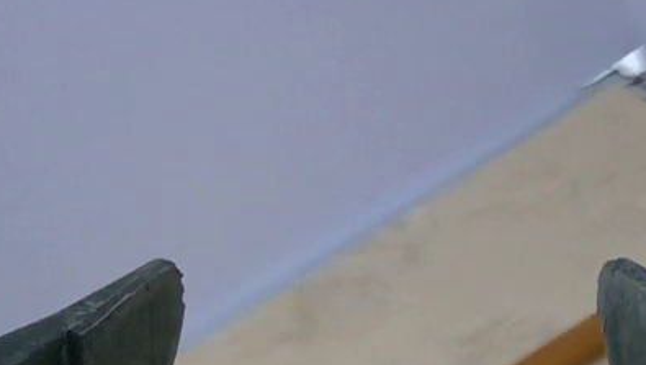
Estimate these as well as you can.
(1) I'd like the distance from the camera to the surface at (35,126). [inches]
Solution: It's roughly 21.4 inches from the lens.
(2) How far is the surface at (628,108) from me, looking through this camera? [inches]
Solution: 21.1 inches.
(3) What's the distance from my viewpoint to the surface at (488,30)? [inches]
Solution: 22.3 inches from the camera.
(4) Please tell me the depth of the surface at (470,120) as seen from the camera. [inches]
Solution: Maybe 23.7 inches.
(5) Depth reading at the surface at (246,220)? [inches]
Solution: The camera is 24.0 inches from the surface at (246,220).
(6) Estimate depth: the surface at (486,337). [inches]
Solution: 17.7 inches from the camera.
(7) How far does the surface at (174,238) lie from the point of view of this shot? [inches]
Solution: It's roughly 23.9 inches from the lens.
